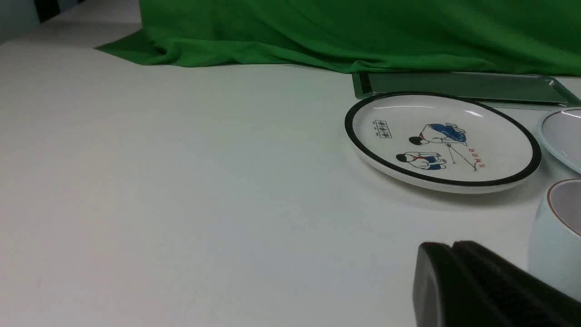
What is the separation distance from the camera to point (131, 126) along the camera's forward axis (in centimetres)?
47.2

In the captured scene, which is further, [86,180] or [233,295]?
[86,180]

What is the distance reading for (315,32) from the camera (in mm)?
609

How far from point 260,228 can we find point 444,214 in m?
0.160

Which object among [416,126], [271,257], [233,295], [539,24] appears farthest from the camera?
[539,24]

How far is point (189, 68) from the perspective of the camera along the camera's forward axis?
617 mm

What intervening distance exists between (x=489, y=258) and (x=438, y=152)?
341mm

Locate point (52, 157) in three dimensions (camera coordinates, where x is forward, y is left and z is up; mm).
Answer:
(416, 241, 11)

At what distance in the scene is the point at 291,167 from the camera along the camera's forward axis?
409 millimetres

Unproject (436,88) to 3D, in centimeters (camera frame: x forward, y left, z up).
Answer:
(57.1, -20.1, 11.1)

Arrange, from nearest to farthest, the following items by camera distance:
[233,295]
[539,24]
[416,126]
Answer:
[233,295] → [416,126] → [539,24]

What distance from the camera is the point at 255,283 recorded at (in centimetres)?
29.0

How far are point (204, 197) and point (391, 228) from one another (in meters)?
0.164

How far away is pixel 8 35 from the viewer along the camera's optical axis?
73.1 cm

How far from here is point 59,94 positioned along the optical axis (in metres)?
0.537

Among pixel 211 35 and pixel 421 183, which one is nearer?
pixel 421 183

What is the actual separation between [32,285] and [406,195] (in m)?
0.303

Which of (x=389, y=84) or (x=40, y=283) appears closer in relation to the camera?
(x=40, y=283)

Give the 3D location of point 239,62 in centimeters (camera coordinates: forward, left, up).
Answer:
(63.7, 8.0, 16.4)

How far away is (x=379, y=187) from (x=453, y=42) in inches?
12.97

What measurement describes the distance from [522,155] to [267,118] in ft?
0.904

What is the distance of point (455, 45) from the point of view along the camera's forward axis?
600mm

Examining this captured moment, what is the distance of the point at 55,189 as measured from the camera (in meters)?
0.374
